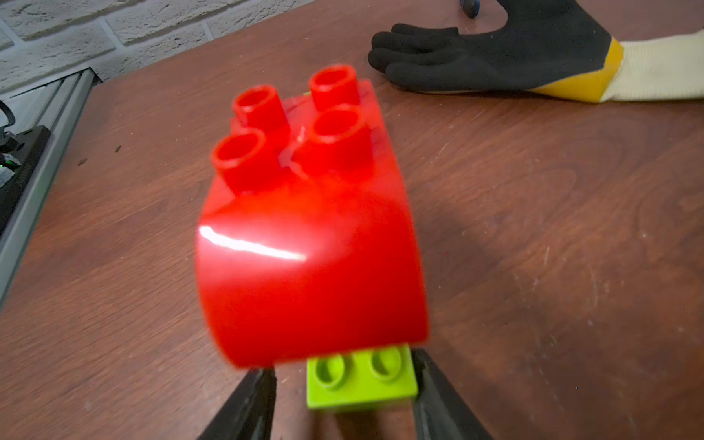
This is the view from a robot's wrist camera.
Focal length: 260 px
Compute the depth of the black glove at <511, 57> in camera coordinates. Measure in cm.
19.8 centimetres
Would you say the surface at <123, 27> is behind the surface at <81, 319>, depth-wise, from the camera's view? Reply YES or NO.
YES
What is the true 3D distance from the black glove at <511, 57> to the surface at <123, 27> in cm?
59.3 centimetres
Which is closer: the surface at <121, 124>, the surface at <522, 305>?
the surface at <522, 305>
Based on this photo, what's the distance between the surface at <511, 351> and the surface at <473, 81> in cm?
17.0 centimetres
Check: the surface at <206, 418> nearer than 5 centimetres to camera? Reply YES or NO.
NO
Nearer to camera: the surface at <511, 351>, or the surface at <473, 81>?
the surface at <511, 351>
